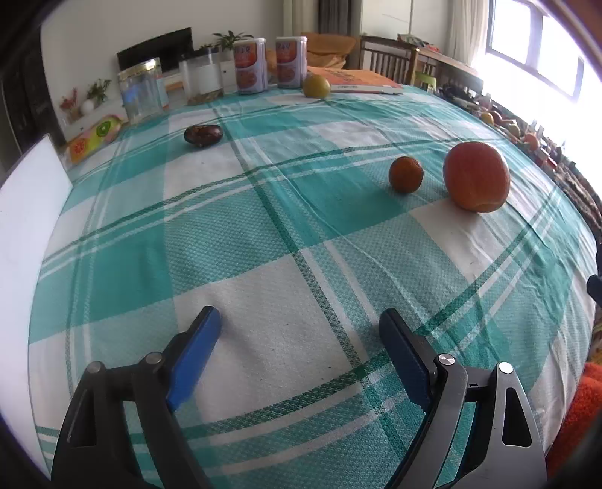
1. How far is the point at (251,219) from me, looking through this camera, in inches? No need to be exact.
6
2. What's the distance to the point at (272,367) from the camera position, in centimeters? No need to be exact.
10
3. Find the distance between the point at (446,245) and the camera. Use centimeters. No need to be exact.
15
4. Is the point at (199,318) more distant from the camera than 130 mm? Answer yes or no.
No
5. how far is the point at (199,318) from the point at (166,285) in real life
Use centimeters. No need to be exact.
5
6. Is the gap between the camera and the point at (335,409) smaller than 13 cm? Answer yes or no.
Yes
